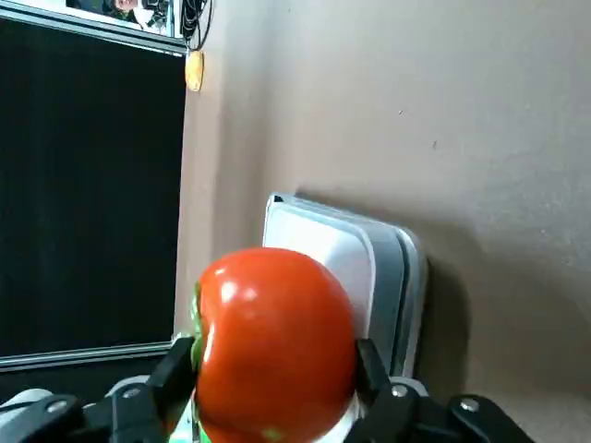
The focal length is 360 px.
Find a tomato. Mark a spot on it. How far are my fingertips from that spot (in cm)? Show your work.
Where the fingertips would meet: pixel (277, 348), depth ≈ 15.6 cm
Tomato: pixel (278, 362), depth ≈ 11.5 cm
Forward = object depth − fingertip depth = 11.5 − 15.6 = -4.1 cm
Right of the fingertips ≈ 0.3 cm
Down from the fingertips ≈ -1.0 cm
Total distance = √(forward² + right² + down²) = √((-4.1)² + 0.3² + (-1.0)²) = 4.2 cm
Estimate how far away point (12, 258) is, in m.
1.095
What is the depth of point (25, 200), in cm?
108.9
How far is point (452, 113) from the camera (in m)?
0.155
